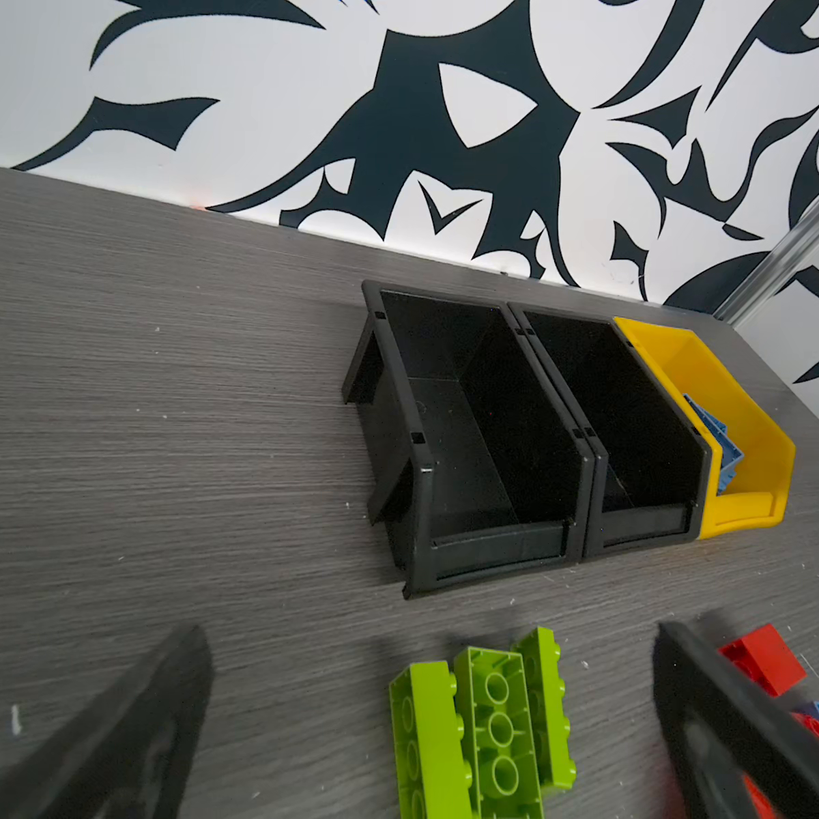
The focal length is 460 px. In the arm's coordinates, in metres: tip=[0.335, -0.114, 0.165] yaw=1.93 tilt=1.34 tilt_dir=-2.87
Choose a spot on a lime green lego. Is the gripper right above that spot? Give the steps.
Lime green lego: pixel (434, 774)
Spot straight below the gripper: (290, 799)
Gap right in the image ≈ 0.051 m
Gap up in the image ≈ 0.005 m
Image right, in the arm's axes = (cos(yaw), sin(yaw)) = (cos(1.93), sin(1.93)) = (-0.352, 0.936)
Image up, in the arm's axes = (-sin(yaw), cos(yaw)) = (-0.936, -0.352)
Move = gap right · image right + gap up · image up = 0.051 · (-0.352, 0.936) + 0.005 · (-0.936, -0.352) = (-0.023, 0.046) m
Target = tip + move = (0.335, -0.114) + (-0.023, 0.046) = (0.312, -0.068) m
Distance to move = √((-0.023)² + 0.046²) = 0.051 m
Lined up (within 0.02 m)? 0.051 ≥ 0.02, so no
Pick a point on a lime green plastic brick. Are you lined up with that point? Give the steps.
Lime green plastic brick: pixel (489, 701)
Spot straight below the gripper: (290, 799)
Gap right in the image ≈ 0.083 m
Gap up in the image ≈ 0.035 m
Image right, in the arm's axes = (cos(yaw), sin(yaw)) = (cos(1.93), sin(1.93)) = (-0.352, 0.936)
Image up, in the arm's axes = (-sin(yaw), cos(yaw)) = (-0.936, -0.352)
Move = gap right · image right + gap up · image up = 0.083 · (-0.352, 0.936) + 0.035 · (-0.936, -0.352) = (-0.062, 0.065) m
Target = tip + move = (0.335, -0.114) + (-0.062, 0.065) = (0.273, -0.049) m
Distance to move = √((-0.062)² + 0.065²) = 0.090 m
Lined up (within 0.02 m)? 0.090 ≥ 0.02, so no
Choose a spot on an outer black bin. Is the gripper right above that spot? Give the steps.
Outer black bin: pixel (480, 453)
Spot straight below the gripper: (290, 799)
Gap right in the image ≈ 0.102 m
Gap up in the image ≈ 0.202 m
Image right, in the arm's axes = (cos(yaw), sin(yaw)) = (cos(1.93), sin(1.93)) = (-0.352, 0.936)
Image up, in the arm's axes = (-sin(yaw), cos(yaw)) = (-0.936, -0.352)
Move = gap right · image right + gap up · image up = 0.102 · (-0.352, 0.936) + 0.202 · (-0.936, -0.352) = (-0.225, 0.024) m
Target = tip + move = (0.335, -0.114) + (-0.225, 0.024) = (0.110, -0.090) m
Distance to move = √((-0.225)² + 0.024²) = 0.226 m
Lined up (within 0.02 m)? 0.226 ≥ 0.02, so no
